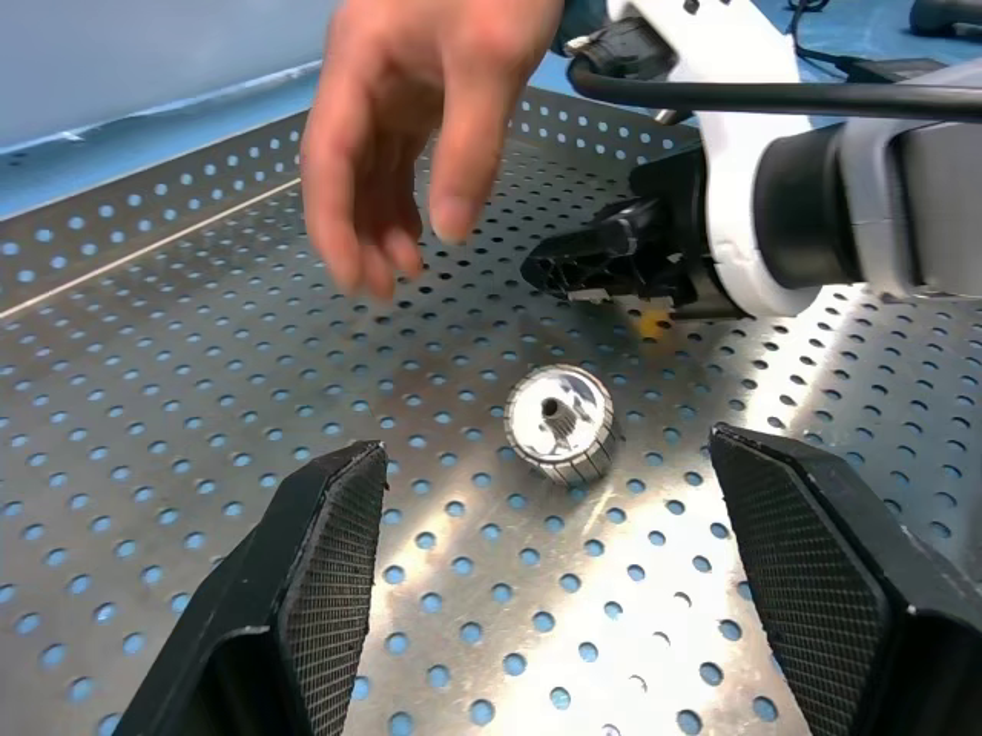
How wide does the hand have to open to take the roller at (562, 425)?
3.9 cm

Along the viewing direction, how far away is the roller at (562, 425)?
21.6 cm

